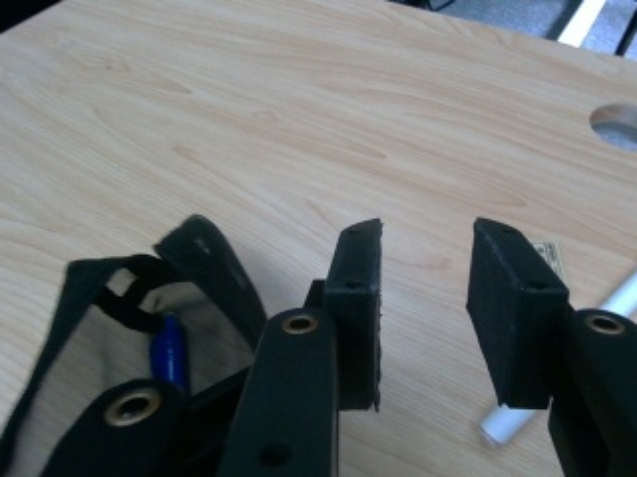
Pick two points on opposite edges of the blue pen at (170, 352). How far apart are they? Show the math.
Real size ~ 1.6 cm
Endpoints: (150, 354), (185, 352)
Apparent size = sqrt((185 - 150)**2 + (354 - 352)**2) = 35 px
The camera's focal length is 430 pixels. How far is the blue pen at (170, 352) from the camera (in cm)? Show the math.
Distance from the camera = focal length * real size / apparent size = 430 * 1.6 / 35 = 19.7 cm
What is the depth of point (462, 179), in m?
0.283
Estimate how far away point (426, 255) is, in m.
0.251
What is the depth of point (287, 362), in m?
0.061
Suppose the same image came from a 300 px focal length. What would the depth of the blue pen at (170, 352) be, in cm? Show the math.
Distance from the camera = focal length * real size / apparent size = 300 * 1.6 / 35 = 13.7 cm
